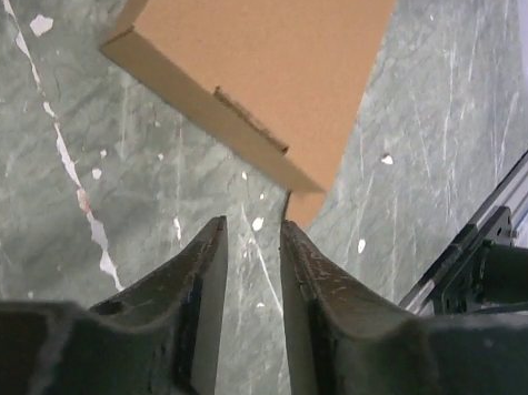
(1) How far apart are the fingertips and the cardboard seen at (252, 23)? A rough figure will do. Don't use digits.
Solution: ten centimetres
